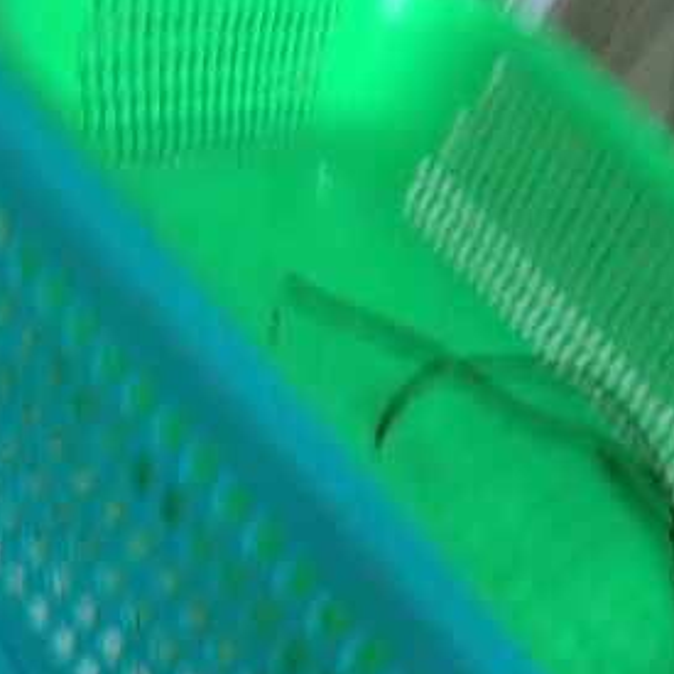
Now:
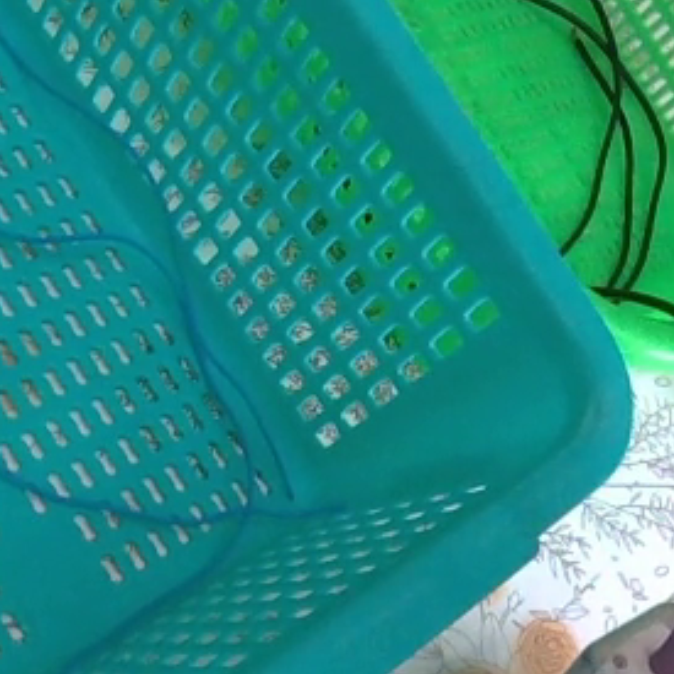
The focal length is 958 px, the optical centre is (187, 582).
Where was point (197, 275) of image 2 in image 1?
out of view
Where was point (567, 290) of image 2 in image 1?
out of view
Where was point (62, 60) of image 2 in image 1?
[28, 621]
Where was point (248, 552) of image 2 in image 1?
out of view
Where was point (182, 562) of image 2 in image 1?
out of view
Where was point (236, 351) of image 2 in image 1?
out of view
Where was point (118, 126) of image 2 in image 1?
out of view
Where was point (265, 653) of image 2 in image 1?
out of view
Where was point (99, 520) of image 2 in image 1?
out of view
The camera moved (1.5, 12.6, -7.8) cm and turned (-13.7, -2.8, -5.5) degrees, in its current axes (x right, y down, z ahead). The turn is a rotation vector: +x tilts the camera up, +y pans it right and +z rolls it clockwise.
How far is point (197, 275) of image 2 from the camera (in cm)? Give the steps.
Match in image 1: out of view, so can't triangulate
Depth ≈ 32.2 cm
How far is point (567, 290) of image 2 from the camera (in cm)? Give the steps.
Match in image 1: out of view, so can't triangulate
Depth ≈ 24.8 cm
